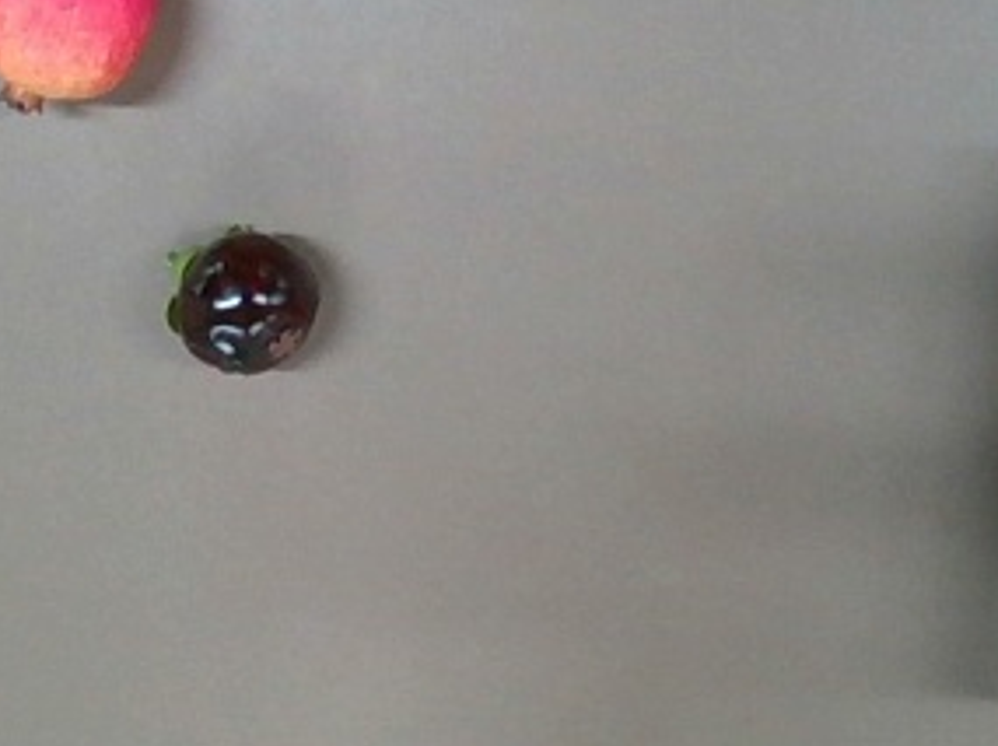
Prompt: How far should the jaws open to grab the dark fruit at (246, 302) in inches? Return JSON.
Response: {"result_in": 2.3}

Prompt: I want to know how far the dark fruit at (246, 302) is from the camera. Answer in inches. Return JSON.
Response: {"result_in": 22.1}

